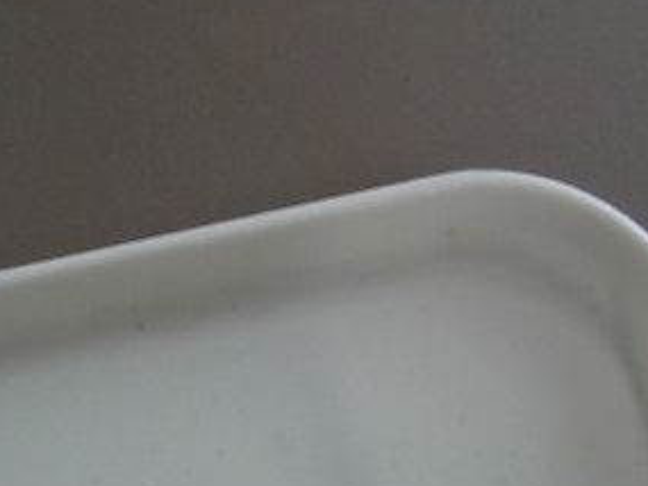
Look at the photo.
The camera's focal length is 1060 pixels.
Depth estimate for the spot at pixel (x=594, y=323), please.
Roughly 0.168m.
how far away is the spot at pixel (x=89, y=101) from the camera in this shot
Roughly 0.176m.
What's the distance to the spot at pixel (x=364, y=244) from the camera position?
Roughly 0.166m.
